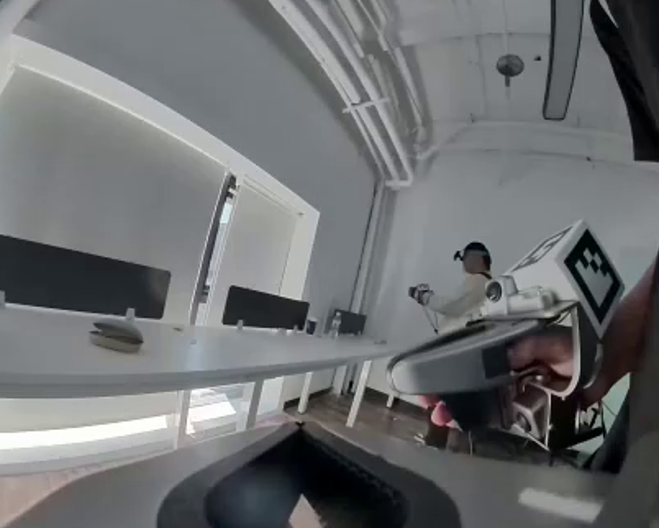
(1) From where this photo was taken, how far away is the point @ [117, 332], in centimeters?
Solution: 54.5
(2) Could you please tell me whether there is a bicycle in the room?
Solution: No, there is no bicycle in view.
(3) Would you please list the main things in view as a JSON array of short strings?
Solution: ["long white table", "dark desk divider panels", "windows with pale blinds", "white ceiling pipes", "ceiling light", "person in a dark cap", "hand holding a grey and white device", "cube with black and white markers", "clear bottle"]
(4) Tell me the distance between pixel [168, 123] and the point @ [117, 332]. Use centimeters.
Solution: 114.3
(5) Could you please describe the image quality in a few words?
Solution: Slightly soft, with muted colours and wide-angle distortion
